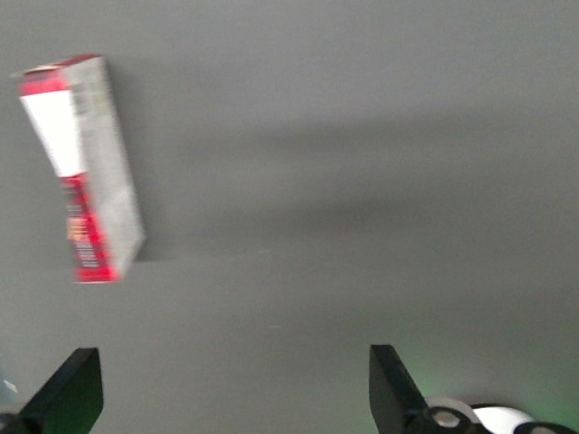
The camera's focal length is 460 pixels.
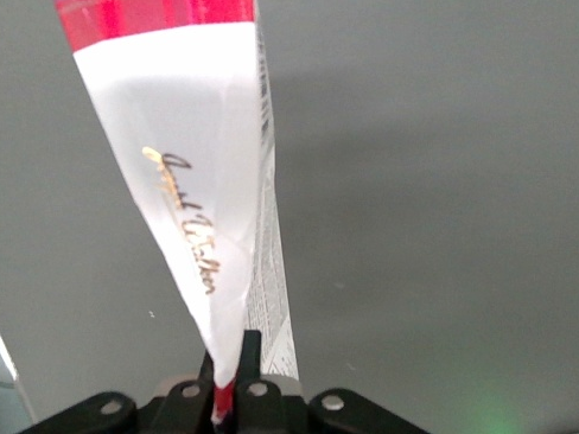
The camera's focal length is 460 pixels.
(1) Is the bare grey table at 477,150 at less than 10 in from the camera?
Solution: No.
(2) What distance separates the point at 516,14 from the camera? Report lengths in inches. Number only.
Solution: 16.3
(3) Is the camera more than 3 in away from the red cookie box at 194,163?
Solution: Yes.
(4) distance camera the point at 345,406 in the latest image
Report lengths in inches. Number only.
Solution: 4.3
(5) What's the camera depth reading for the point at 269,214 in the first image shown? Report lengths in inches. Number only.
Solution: 21.2
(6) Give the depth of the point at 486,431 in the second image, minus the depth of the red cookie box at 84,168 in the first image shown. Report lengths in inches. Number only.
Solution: 7.9
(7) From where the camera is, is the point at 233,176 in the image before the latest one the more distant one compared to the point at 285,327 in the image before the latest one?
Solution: No.
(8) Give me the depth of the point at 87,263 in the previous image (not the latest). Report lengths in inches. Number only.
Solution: 17.4
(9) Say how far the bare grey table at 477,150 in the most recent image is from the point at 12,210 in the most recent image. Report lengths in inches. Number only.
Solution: 18.6
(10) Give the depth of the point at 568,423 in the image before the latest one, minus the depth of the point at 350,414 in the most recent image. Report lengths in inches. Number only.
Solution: 22.6
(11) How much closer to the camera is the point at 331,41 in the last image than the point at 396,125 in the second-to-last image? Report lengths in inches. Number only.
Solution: 3.2
